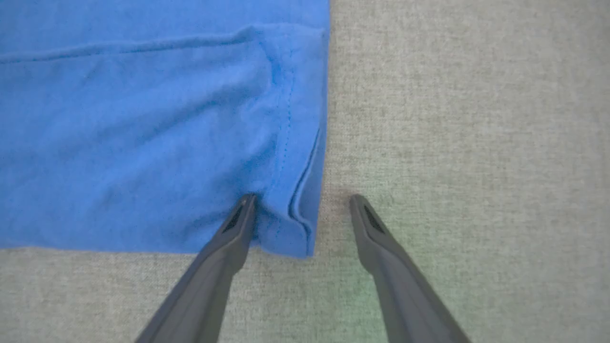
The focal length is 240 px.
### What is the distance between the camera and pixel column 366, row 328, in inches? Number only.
4.0

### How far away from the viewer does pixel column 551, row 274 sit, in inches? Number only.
4.1

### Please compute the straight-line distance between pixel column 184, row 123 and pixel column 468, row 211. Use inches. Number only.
5.1

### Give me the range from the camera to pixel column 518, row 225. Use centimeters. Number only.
10.5

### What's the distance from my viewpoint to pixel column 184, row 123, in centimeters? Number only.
9.6

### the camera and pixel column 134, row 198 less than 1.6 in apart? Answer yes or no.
no

